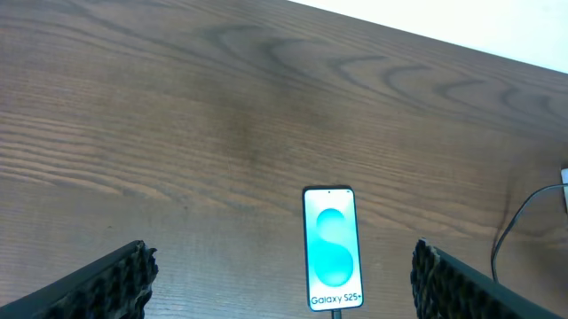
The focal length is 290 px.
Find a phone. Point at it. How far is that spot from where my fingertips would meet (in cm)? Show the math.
Where the fingertips would meet: at (283, 261), depth ≈ 9.5 cm
Phone: at (334, 279), depth ≈ 37.9 cm
Ahead = object depth - fingertip depth = 37.9 - 9.5 = 28.4 cm
Right of the fingertips ≈ 6.4 cm
Down from the fingertips ≈ 12.4 cm
Distance = sqrt(ahead^2 + right^2 + down^2) = sqrt(28.4^2 + 6.4^2 + 12.4^2) = 31.6 cm
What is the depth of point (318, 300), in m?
0.370
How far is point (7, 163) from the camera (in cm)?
33.8
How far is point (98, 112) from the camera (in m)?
0.373
